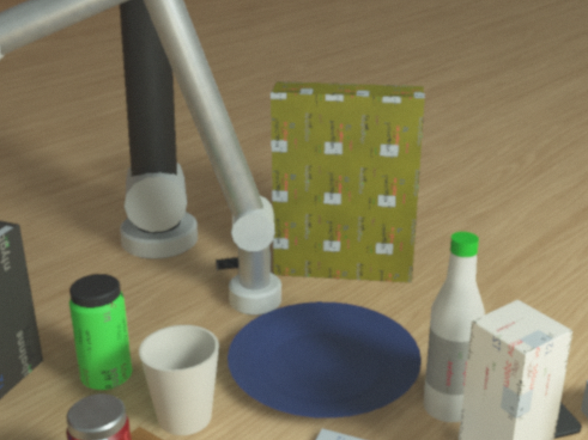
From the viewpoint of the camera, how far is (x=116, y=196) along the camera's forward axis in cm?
151.3

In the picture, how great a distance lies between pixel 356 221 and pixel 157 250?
0.332 m

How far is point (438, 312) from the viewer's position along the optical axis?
0.888m

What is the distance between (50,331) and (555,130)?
4.063ft

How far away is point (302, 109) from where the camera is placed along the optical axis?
1117 mm

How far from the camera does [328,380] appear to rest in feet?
3.290

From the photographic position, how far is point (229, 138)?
3.419 ft

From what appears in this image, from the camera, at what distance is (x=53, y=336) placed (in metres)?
1.102

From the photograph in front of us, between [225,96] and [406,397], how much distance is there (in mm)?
1261

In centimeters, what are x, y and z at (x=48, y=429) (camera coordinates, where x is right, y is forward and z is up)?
(-28.6, 93.3, -24.4)

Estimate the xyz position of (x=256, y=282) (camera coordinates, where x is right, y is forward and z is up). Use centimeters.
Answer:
(-5.3, 113.6, -9.0)

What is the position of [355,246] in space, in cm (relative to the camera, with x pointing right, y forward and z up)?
(9.3, 120.5, -4.1)

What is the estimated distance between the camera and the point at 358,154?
3.733 feet

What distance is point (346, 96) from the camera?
110.1cm

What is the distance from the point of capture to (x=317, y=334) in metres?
1.094
